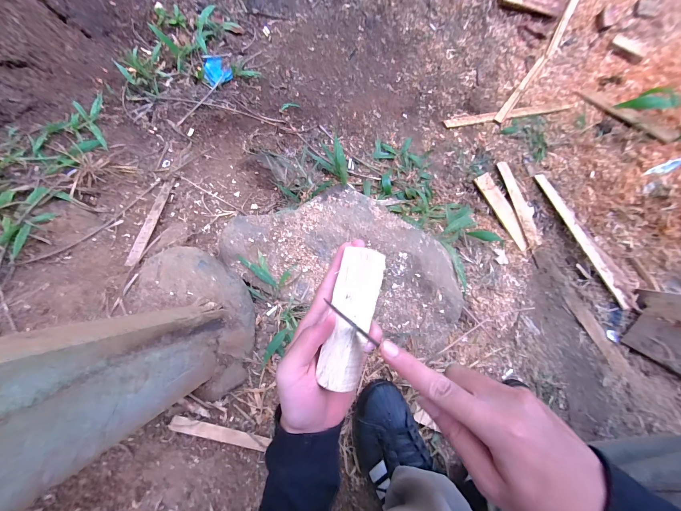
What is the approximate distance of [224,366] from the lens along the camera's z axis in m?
0.42

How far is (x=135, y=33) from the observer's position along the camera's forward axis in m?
0.73

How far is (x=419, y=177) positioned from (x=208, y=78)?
59.0 cm

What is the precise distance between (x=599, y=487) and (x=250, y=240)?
18.32 inches

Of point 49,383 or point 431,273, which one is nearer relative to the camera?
point 49,383

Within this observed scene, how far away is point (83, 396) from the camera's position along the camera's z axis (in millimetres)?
201

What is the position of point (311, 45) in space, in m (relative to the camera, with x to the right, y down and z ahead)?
(-0.087, -0.617, 0.850)

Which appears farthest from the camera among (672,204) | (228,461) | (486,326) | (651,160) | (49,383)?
(651,160)

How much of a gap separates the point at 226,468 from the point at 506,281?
675 millimetres

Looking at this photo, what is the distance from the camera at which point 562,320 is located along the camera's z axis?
2.307 feet

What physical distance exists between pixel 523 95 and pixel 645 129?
339mm

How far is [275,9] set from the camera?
2.885 feet

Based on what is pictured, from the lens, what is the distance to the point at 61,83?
62.1 centimetres

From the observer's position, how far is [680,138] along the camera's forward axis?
797 mm

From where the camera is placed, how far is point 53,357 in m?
0.18

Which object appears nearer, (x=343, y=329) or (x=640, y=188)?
(x=343, y=329)

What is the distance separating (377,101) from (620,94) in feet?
2.67

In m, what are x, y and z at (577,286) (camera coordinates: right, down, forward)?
(0.588, 0.077, 0.718)

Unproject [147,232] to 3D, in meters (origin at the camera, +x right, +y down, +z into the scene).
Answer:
(-0.350, -0.041, 0.523)

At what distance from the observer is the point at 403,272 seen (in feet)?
1.61

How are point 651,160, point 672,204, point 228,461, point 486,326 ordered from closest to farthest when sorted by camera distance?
point 228,461
point 486,326
point 672,204
point 651,160

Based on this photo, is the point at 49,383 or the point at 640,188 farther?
the point at 640,188

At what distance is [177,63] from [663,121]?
1348 millimetres
